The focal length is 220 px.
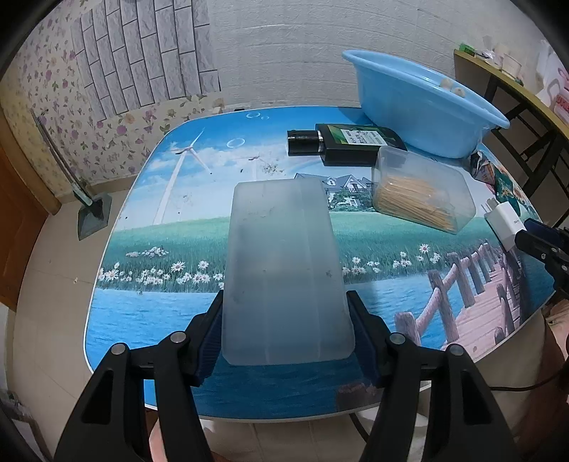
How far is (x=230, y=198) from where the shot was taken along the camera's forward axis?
0.178 meters

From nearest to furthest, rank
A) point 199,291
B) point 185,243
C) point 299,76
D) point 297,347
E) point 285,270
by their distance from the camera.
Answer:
point 297,347, point 285,270, point 199,291, point 185,243, point 299,76

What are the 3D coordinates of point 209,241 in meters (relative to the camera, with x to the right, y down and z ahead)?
(-0.056, 0.003, 0.153)

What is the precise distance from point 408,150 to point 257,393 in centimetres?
28.1

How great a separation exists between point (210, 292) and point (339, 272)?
0.266ft

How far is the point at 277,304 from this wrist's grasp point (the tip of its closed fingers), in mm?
34

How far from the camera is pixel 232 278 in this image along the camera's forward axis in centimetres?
10.5

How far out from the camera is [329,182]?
0.607ft

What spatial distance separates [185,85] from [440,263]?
905 millimetres

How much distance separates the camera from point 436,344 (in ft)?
0.337

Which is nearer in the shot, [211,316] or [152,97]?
[211,316]

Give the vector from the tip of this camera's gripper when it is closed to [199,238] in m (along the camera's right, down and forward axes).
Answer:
(-0.065, -0.034, 0.025)

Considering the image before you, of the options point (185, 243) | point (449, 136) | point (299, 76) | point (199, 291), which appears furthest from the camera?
point (299, 76)

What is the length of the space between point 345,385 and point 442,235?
14.0 centimetres

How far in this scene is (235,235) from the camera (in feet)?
0.391

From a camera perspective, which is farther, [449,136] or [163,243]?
[449,136]

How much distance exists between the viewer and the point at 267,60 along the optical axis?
560mm

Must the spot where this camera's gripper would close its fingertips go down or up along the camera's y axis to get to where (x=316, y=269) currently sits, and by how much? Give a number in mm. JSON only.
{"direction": "up", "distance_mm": 19}

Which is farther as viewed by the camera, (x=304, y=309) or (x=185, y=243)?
(x=185, y=243)

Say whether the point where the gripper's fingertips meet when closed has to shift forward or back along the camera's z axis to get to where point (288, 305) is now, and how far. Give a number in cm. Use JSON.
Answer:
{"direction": "back", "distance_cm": 3.4}

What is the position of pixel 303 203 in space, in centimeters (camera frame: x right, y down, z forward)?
(1.0, -2.1, 13.2)

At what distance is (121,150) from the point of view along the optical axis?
2.636 feet

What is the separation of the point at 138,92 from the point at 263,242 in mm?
953

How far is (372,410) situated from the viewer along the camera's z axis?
0.087 meters

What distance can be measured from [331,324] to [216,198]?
14.0 centimetres

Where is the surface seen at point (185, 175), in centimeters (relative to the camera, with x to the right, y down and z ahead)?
(-10.5, -6.5, 20.2)

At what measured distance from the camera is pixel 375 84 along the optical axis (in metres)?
0.189
